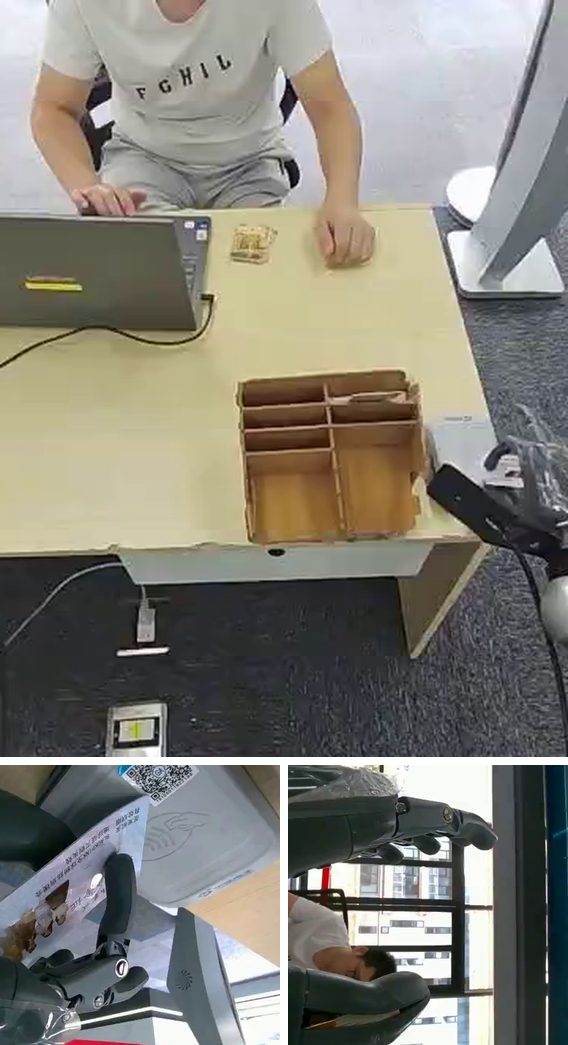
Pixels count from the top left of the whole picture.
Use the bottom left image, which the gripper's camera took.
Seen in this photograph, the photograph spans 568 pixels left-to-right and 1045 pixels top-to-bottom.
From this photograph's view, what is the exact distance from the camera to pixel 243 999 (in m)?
3.087

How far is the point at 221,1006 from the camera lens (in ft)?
4.028

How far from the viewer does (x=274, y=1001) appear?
124.41 inches

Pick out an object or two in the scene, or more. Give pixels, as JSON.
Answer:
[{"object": "card", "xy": [61, 889]}, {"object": "sensor", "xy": [201, 830]}]

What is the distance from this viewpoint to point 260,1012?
10.842 feet

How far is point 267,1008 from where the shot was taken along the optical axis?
323.6cm
